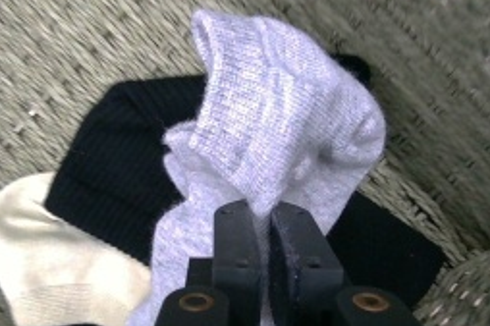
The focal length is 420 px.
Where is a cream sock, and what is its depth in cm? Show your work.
Pixel: (49, 255)
Edges: (11, 314), (88, 235)
Span in pixels = sqrt((88 - 11)^2 + (314 - 235)^2) = 110 px
Actual span ≈ 4.6 cm
Depth = focal length * actual span / span in pixels = 420 * 4.6 / 110 = 17.6 cm
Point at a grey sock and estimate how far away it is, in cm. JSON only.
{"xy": [276, 143], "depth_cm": 11.2}
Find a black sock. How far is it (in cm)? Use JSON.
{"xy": [110, 186], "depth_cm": 17.6}
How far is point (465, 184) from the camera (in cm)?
18.1
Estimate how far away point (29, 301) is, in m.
0.177
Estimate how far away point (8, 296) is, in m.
0.175
